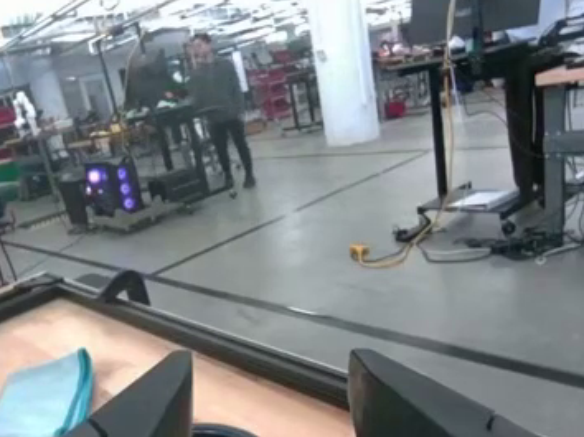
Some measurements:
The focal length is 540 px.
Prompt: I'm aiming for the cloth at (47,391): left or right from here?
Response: left

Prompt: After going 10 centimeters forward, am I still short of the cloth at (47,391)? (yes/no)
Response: yes

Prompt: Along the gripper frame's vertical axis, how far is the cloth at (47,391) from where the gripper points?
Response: down by 22.4 centimeters

